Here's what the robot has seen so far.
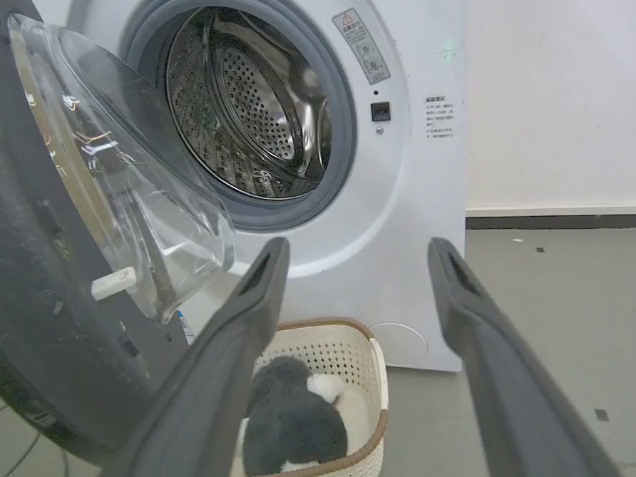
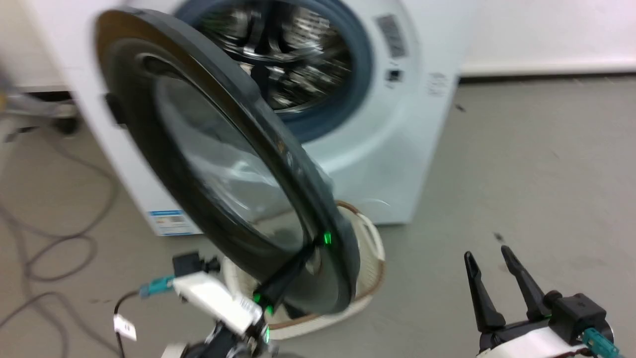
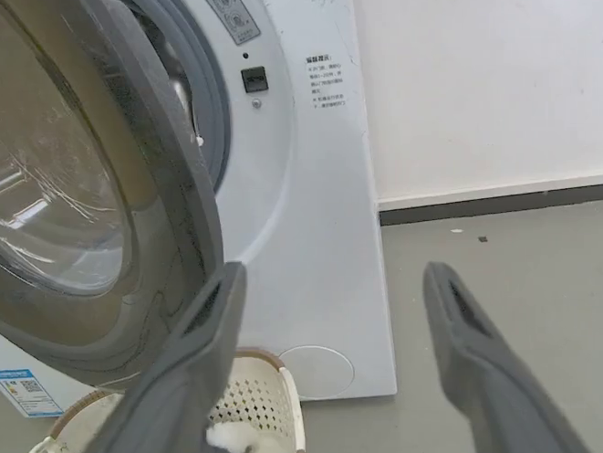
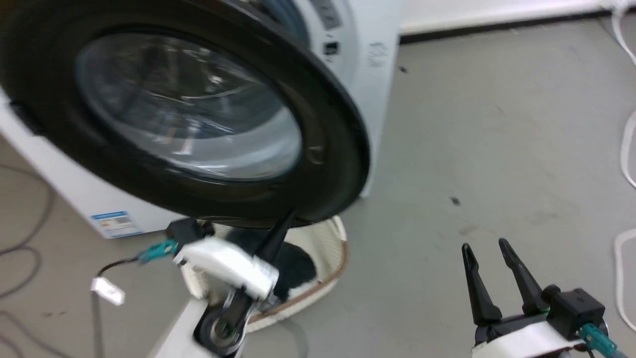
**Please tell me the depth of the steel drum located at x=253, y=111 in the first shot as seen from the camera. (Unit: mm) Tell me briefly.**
Estimated at 866 millimeters.

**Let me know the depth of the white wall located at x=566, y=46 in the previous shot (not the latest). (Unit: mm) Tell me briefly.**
It's 819 millimeters away.

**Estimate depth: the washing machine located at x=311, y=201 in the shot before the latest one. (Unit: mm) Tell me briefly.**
Close to 469 millimeters.

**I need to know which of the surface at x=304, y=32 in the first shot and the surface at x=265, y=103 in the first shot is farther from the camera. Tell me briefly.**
The more distant is the surface at x=265, y=103 in the first shot.

